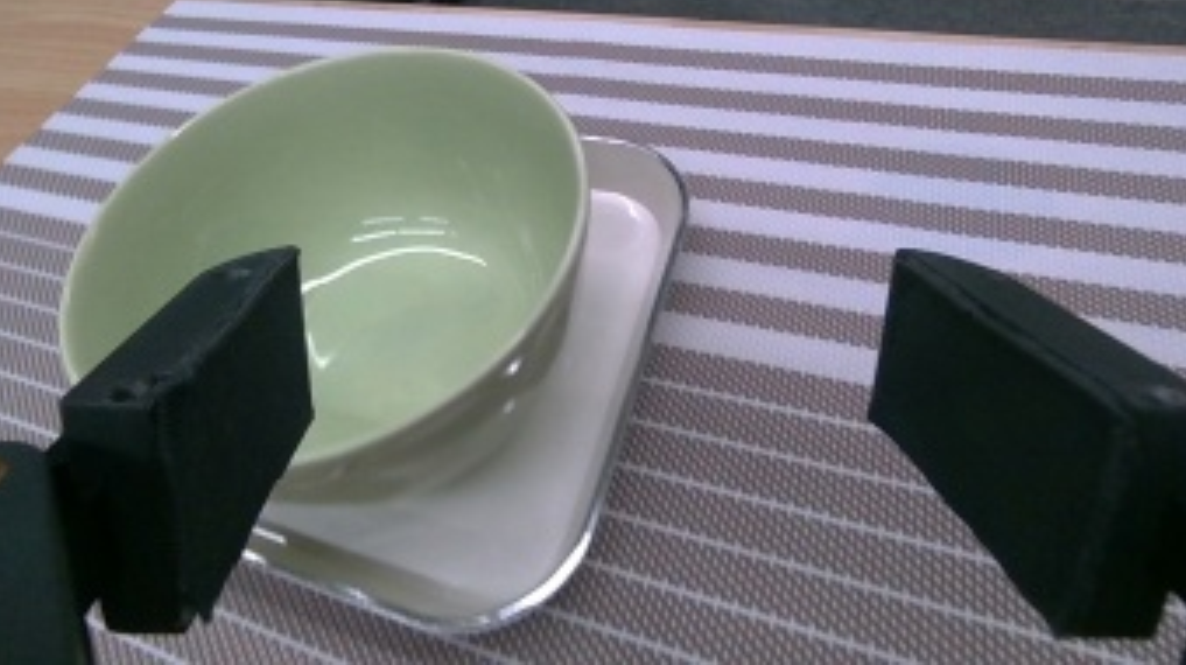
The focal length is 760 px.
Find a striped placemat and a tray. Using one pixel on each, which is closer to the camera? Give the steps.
Striped placemat: at (1044, 162), depth ≈ 23.1 cm
Tray: at (453, 551), depth ≈ 18.3 cm
Depths: 18.3 < 23.1
Closer: tray
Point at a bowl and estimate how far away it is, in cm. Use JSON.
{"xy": [390, 159], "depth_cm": 23.2}
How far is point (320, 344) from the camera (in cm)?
23.2
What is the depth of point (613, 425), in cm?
18.4
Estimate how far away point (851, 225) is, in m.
0.23
